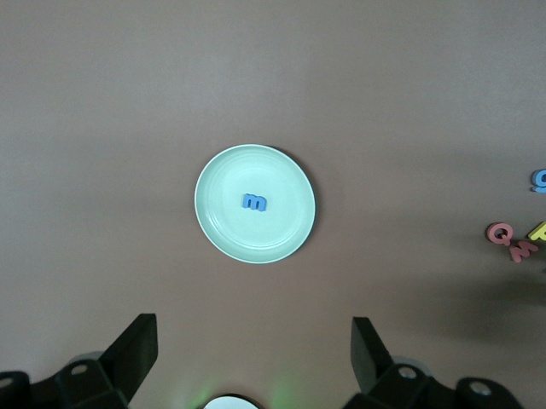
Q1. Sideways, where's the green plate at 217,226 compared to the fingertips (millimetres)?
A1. left 90

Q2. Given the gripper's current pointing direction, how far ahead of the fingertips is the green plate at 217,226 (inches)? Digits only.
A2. 16.1

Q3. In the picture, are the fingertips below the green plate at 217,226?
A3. yes

